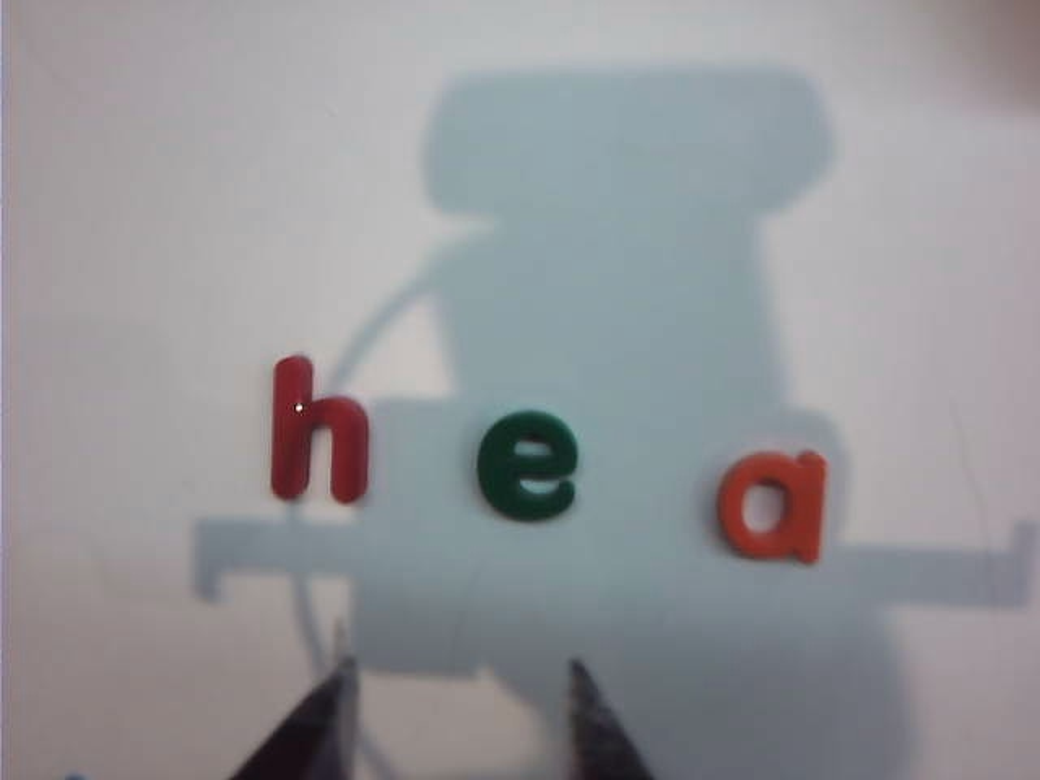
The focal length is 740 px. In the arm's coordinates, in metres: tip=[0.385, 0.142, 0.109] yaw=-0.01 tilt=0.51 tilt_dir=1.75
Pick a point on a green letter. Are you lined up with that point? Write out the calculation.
Green letter: pixel (504, 467)
Going straight down, the gripper lands at: (525, 537)
Gap right in the picture ≈ -0.004 m
Gap up in the picture ≈ 0.017 m
Picture right, in the arm's axes = (cos(yaw), sin(yaw)) = (cos(-0.01), sin(-0.01)) = (1.000, -0.010)
Picture up, in the arm's axes = (-sin(yaw), cos(yaw)) = (0.010, 1.000)
Move = gap right × picture right + gap up × picture up = -0.004 × (1.000, -0.010) + 0.017 × (0.010, 1.000) = (-0.004, 0.017) m
Goal = tip + move = (0.385, 0.142) + (-0.004, 0.017) = (0.381, 0.159) m
Distance to move = √((-0.004)² + 0.017²) = 0.017 m
Lined up (within 0.02 m)? 0.017 < 0.02, so yes
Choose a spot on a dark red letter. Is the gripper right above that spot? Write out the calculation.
Dark red letter: pixel (298, 415)
Going straight down, the gripper lands at: (525, 537)
Gap right in the picture ≈ -0.050 m
Gap up in the picture ≈ 0.026 m
Picture right, in the arm's axes = (cos(yaw), sin(yaw)) = (cos(-0.01), sin(-0.01)) = (1.000, -0.010)
Picture up, in the arm's axes = (-sin(yaw), cos(yaw)) = (0.010, 1.000)
Move = gap right × picture right + gap up × picture up = -0.050 × (1.000, -0.010) + 0.026 × (0.010, 1.000) = (-0.050, 0.026) m
Goal = tip + move = (0.385, 0.142) + (-0.050, 0.026) = (0.335, 0.168) m
Distance to move = √((-0.050)² + 0.026²) = 0.056 m
Lined up (within 0.02 m)? 0.056 ≥ 0.02, so no
